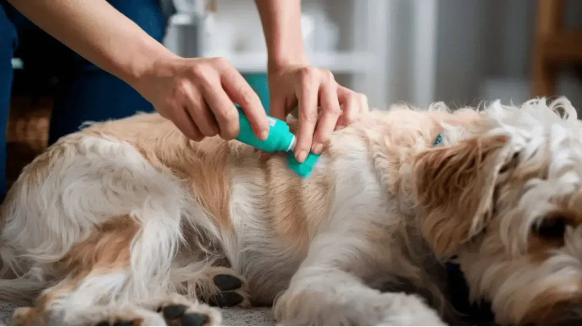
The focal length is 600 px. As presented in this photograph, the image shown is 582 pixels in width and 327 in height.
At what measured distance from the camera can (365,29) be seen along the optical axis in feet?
11.9

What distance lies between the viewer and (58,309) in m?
1.17

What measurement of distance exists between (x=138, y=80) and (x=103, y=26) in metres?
0.14

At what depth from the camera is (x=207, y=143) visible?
1424 mm

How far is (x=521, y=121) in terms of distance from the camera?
43.9 inches

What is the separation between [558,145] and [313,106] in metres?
0.50

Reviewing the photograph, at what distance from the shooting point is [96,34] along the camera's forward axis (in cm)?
127

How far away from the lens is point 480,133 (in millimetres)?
1170

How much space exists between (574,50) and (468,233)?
2284mm

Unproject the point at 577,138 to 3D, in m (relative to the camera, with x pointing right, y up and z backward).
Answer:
(0.49, 0.04, -1.04)

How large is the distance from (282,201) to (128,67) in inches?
17.1

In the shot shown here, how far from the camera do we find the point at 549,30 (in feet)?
10.1

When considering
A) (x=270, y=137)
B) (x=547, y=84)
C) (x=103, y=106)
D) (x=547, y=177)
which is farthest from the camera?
(x=547, y=84)

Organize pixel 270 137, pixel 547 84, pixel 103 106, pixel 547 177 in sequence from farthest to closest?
pixel 547 84
pixel 103 106
pixel 270 137
pixel 547 177

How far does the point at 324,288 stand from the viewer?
3.60ft

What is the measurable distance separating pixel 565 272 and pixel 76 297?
88 centimetres

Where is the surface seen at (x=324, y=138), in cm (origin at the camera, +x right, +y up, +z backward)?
(7, 5, -130)

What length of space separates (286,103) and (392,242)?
46 cm

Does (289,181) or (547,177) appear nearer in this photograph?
(547,177)

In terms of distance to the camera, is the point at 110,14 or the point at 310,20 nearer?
the point at 110,14

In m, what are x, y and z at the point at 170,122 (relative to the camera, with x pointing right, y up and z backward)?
(-0.30, 0.10, -1.51)

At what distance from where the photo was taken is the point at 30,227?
54.4 inches

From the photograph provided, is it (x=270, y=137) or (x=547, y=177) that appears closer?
(x=547, y=177)
